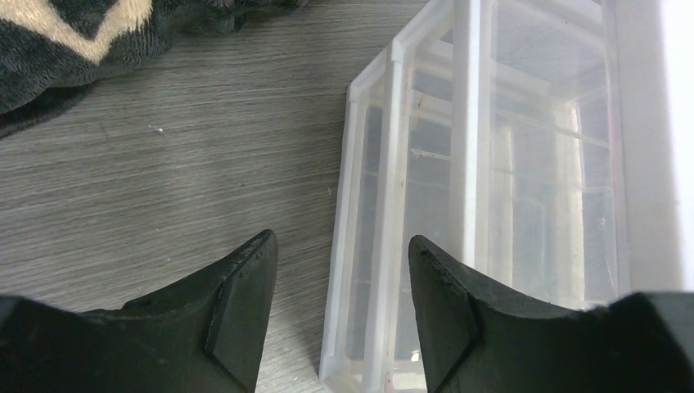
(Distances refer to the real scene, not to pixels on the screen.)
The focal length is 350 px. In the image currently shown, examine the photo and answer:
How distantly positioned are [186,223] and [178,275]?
33 mm

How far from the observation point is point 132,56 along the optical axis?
15.8 centimetres

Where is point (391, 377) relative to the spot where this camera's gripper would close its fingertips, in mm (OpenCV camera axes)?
(23, 63, 11)

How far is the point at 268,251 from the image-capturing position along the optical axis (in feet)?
0.43

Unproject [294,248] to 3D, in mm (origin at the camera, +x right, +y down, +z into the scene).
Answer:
(-37, 35, 250)

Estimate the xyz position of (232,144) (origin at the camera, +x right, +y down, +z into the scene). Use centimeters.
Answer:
(-7.8, -3.7, 24.2)

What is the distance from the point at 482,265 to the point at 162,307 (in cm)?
9.6

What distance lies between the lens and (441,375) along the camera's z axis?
9.6 centimetres

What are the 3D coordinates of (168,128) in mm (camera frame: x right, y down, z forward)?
(-116, -45, 228)

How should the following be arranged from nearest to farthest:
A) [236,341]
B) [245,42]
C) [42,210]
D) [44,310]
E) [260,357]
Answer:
[44,310]
[236,341]
[260,357]
[42,210]
[245,42]

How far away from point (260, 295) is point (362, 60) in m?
0.23

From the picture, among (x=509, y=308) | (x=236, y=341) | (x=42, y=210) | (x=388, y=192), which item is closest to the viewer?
(x=509, y=308)

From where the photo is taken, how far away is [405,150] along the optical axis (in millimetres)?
180

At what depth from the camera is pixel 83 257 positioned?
20.1 centimetres

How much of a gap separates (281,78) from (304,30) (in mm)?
47

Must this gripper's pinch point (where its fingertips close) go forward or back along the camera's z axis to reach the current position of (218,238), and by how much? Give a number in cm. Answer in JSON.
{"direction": "forward", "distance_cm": 8.2}

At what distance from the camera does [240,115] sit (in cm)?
24.7

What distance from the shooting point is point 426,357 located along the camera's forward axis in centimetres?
11.3

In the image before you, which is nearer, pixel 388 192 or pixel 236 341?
pixel 236 341

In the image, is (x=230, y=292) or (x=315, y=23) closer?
(x=230, y=292)

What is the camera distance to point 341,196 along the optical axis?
0.840 feet

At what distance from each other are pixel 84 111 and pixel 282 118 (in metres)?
0.12

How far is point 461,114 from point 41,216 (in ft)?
0.75

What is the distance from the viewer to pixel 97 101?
0.702 feet

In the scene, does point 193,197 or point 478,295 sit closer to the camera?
point 478,295

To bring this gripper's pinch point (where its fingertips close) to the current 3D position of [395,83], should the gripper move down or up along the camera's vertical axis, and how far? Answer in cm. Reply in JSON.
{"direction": "up", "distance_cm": 7.8}

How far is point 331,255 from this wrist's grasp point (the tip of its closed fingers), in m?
0.11
